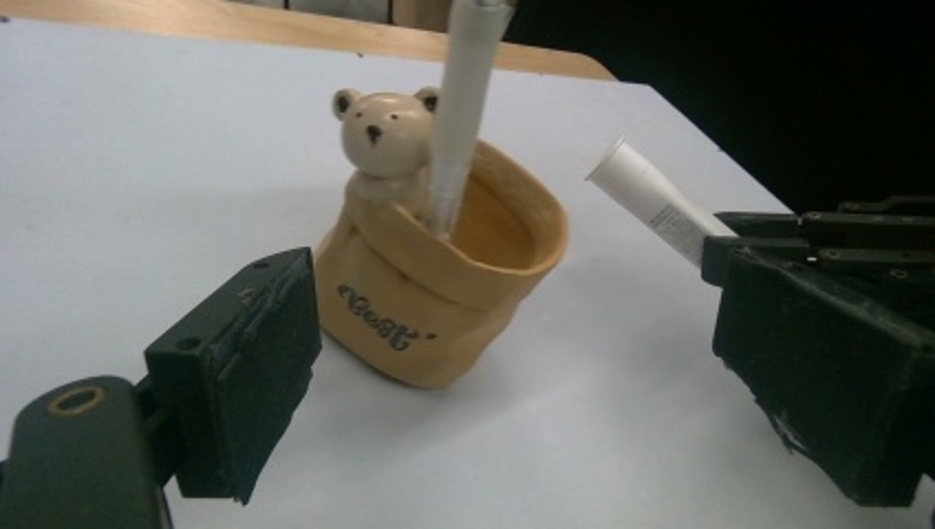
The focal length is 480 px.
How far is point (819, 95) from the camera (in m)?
0.94
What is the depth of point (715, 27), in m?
1.06
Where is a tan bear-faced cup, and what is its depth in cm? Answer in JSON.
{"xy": [420, 292], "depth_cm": 15.6}
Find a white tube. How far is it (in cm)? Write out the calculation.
Pixel: (627, 177)
Endpoints: (605, 159), (702, 238)
Size in pixels = √((702 - 605)² + (238 - 159)²) = 125 px
Physical size ≈ 5.9 cm
Depth = focal length × physical size / size in pixels = 480 × 5.9 / 125 = 22.7 cm
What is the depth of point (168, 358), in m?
0.06
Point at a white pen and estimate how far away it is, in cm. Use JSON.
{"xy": [448, 153], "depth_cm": 12.4}
